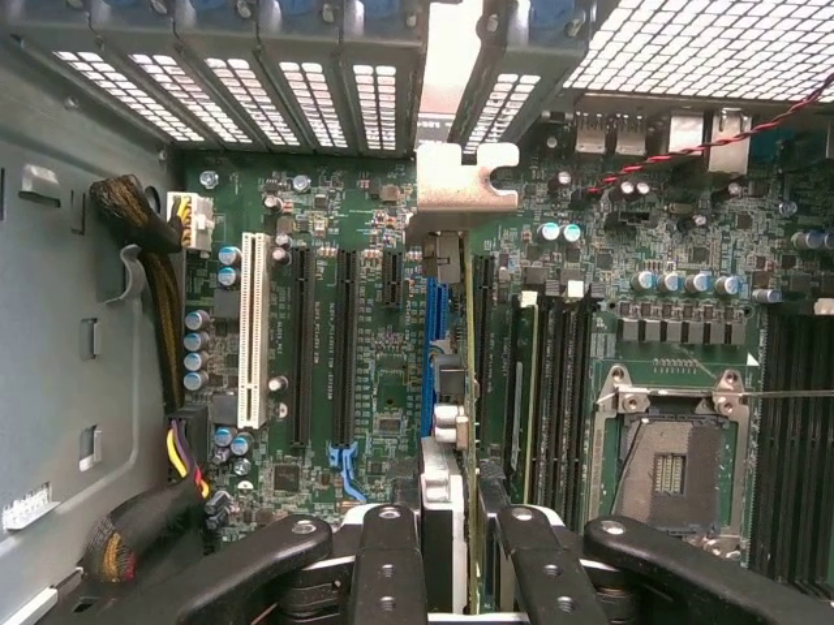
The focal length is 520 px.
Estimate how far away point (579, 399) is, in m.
0.240
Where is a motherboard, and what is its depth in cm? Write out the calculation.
Location: (623, 298)
Edge pixels: (189, 333), (765, 355)
Size in pixels = √((765 − 189)² + (355 − 333)²) = 576 px
Actual size ≈ 27.1 cm
Distance from the camera = focal length × actual size / size in pixels = 520 × 27.1 / 576 = 24.5 cm
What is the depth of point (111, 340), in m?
0.190
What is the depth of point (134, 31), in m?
0.125
